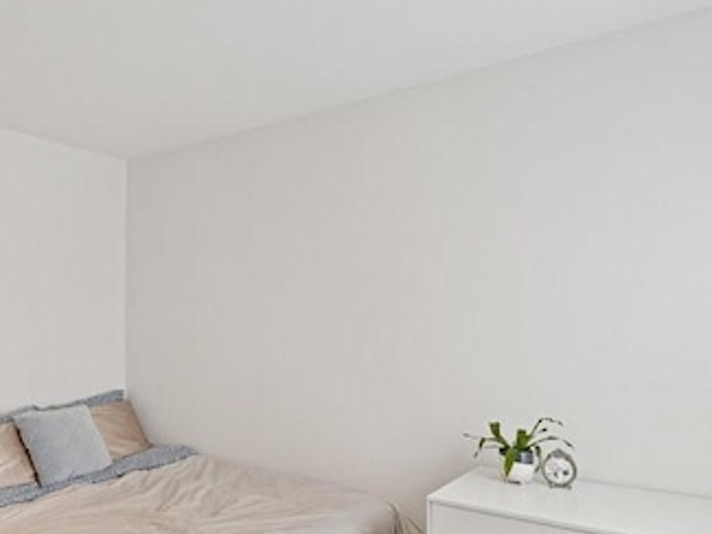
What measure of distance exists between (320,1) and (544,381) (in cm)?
162

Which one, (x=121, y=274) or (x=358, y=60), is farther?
(x=121, y=274)

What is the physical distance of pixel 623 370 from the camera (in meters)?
2.48

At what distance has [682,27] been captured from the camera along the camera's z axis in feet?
8.27

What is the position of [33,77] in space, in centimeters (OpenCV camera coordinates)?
(-137, -81, 256)

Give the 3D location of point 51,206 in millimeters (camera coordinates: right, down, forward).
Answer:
(-1728, -349, 3358)

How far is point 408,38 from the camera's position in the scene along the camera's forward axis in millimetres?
2502

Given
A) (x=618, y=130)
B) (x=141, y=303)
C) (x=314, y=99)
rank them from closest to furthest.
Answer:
(x=618, y=130) < (x=314, y=99) < (x=141, y=303)

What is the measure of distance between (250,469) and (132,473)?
59 centimetres

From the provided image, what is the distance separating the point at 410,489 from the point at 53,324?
2122mm

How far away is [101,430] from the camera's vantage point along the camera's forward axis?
10.5 feet

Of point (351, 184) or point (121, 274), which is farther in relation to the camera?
point (121, 274)

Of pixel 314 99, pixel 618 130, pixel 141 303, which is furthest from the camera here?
pixel 141 303

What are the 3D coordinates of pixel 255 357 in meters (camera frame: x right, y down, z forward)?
(-0.54, 0.49, 3.27)

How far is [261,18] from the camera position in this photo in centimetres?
226

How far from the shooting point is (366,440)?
293 cm

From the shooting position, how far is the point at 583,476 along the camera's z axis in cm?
250

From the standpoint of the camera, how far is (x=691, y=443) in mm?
2359

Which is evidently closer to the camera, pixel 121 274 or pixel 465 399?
pixel 465 399

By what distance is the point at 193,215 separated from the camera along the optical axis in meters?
3.57

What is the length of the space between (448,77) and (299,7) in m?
0.90

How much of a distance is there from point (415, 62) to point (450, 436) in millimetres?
1548

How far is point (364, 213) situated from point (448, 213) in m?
0.40
